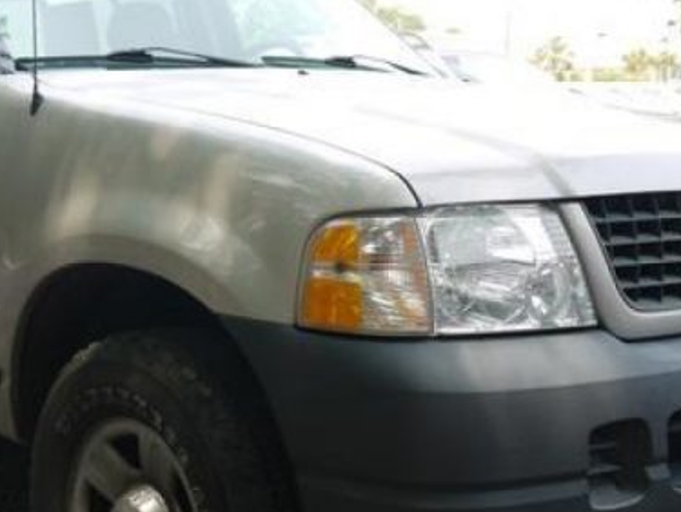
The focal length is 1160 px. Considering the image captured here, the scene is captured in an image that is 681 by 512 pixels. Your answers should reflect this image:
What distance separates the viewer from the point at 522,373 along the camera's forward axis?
6.58 feet

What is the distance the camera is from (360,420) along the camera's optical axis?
1979 mm

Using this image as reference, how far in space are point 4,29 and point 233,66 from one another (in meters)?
0.60

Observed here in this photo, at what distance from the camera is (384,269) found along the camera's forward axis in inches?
79.9

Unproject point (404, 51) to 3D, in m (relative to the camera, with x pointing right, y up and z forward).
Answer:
(0.20, 0.64, 3.71)

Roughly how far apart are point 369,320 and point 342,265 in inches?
4.2

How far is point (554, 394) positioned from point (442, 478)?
242 millimetres

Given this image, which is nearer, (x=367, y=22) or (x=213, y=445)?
(x=213, y=445)

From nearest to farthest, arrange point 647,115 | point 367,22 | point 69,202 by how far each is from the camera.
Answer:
point 69,202 < point 647,115 < point 367,22

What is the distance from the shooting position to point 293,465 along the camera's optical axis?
6.84 feet

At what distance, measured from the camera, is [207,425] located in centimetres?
216

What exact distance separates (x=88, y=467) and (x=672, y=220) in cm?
131

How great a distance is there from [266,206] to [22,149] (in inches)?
31.6

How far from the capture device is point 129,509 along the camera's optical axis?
92.8 inches

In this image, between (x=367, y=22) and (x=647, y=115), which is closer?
(x=647, y=115)

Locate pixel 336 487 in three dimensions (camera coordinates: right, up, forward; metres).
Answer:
(-0.01, -0.40, 2.02)

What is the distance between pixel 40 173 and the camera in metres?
2.60

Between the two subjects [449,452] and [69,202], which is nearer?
[449,452]

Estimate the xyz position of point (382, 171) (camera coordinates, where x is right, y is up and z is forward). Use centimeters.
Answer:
(7, 15, 208)

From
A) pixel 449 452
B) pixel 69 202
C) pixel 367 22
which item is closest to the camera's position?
pixel 449 452

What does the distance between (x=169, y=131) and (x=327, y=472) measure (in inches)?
31.1

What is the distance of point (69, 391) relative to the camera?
2462mm

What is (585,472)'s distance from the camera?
81.0 inches
